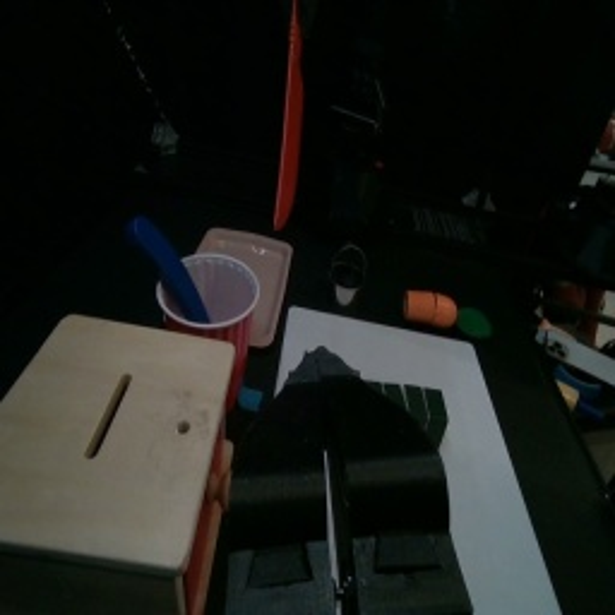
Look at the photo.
the surface at column 174, row 222 depth (from camera) (centimeters): 68.9
the surface at column 58, row 493 camera range (centimeters): 22.3
range to the surface at column 510, row 556 (centimeters): 35.4
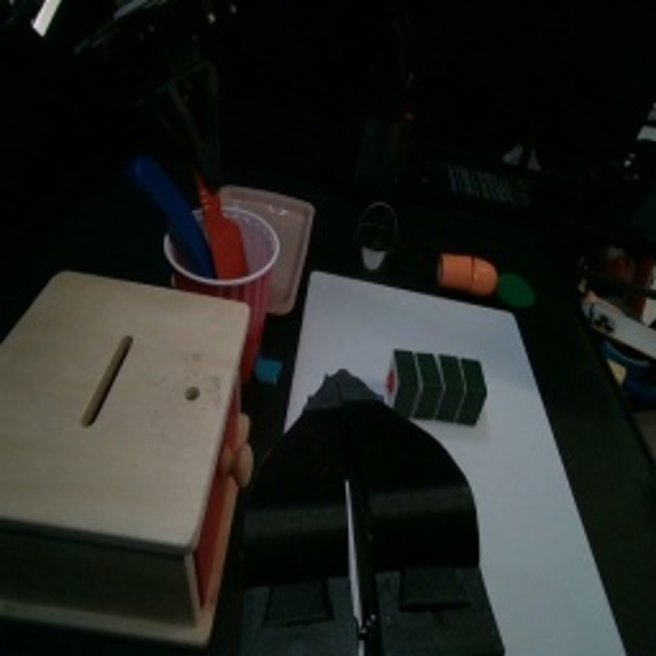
the surface at column 180, row 283 depth (from camera) (centimeters): 34.7
the surface at column 311, row 508 camera range (centimeters): 8.1
range to the surface at column 121, row 231 (centimeters): 55.0
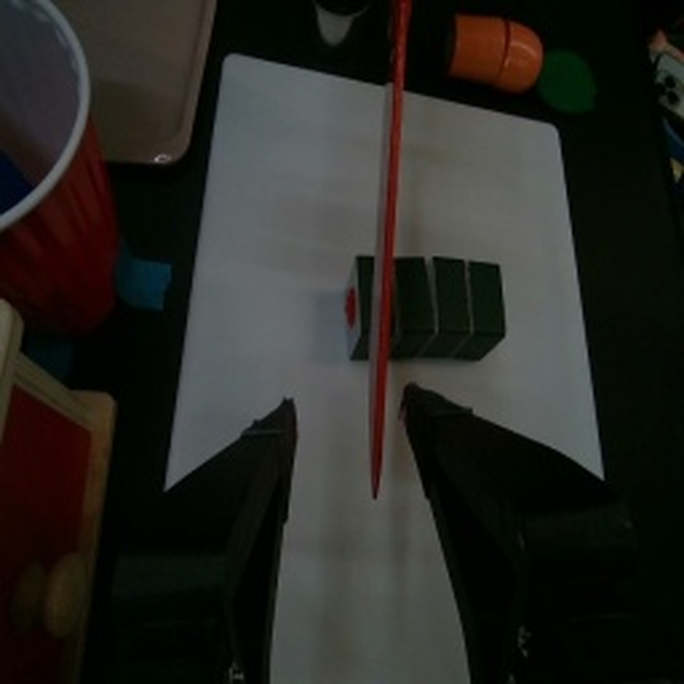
the surface at column 249, row 175 depth (from camera) (centimeters): 29.4
the surface at column 527, row 525 camera range (centimeters): 6.9
range to the surface at column 233, row 549 (centimeters): 8.4
